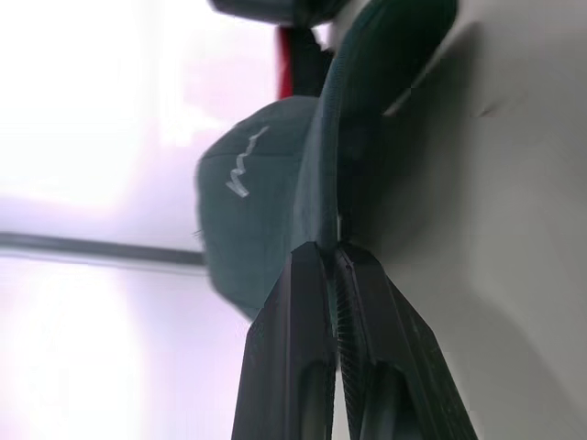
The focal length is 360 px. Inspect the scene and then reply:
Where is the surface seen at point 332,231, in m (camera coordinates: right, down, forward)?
(0.010, 0.002, 0.093)

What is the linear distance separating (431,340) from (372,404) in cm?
1.6

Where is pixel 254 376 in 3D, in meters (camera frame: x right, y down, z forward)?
(-0.007, 0.026, 0.062)

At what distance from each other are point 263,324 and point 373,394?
0.023 metres

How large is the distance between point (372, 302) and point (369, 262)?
13 millimetres

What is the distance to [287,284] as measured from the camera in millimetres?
74

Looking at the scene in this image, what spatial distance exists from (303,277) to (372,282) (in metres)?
0.014

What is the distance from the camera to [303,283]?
74 mm

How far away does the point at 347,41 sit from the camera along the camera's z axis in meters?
0.097

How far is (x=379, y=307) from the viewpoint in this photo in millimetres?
68

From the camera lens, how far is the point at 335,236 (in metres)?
0.093

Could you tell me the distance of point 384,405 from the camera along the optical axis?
0.200 feet

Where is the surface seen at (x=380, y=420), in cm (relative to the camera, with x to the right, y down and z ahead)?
(1.5, 3.4, 6.2)

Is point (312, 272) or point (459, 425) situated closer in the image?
point (459, 425)

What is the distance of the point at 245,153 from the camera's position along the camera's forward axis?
0.187 meters

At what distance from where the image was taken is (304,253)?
8.5 cm

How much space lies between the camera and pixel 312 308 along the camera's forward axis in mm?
68

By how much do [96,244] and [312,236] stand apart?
32.50 inches
